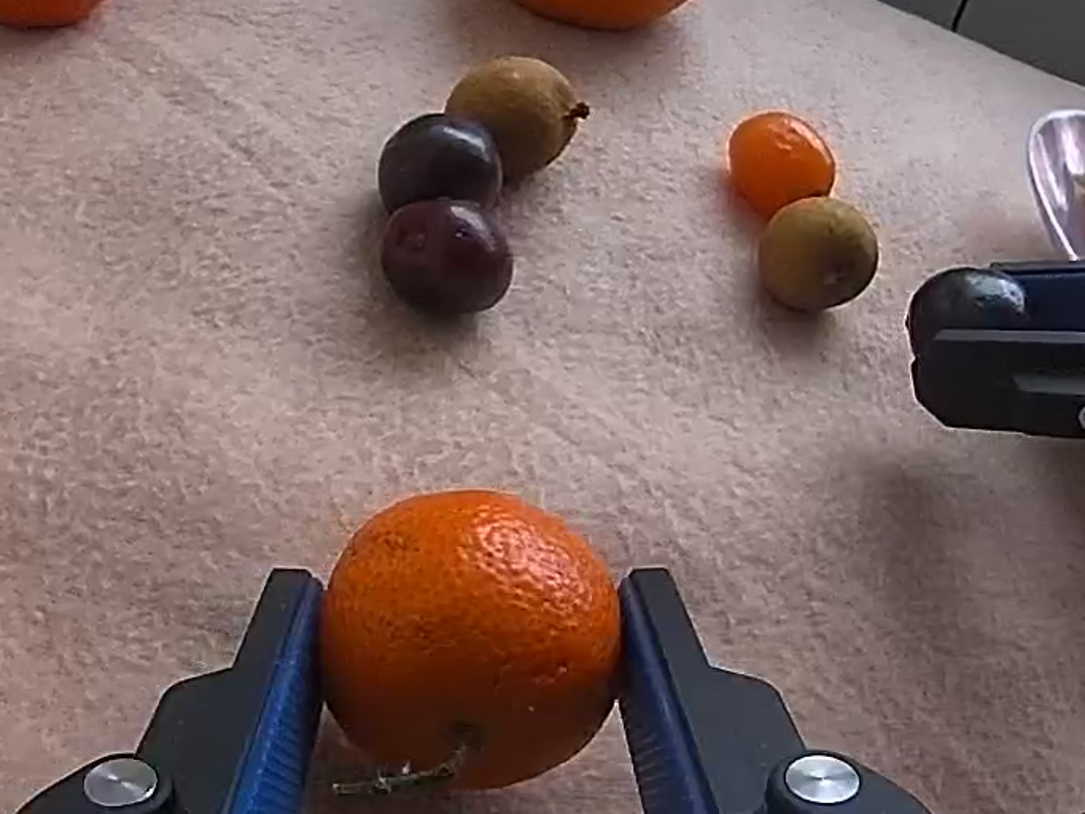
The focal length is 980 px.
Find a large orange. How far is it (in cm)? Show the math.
Pixel: (468, 611)
Opposite edges: (322, 626), (617, 651)
Size in pixels = √((617 − 322)² + (651 − 626)²) = 296 px
Real size ≈ 3.3 cm
Distance = focal length × real size / size in pixels = 980 × 3.3 / 296 = 10.9 cm
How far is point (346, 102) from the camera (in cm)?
21.3
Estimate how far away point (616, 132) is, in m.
0.235
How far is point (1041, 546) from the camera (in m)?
0.179
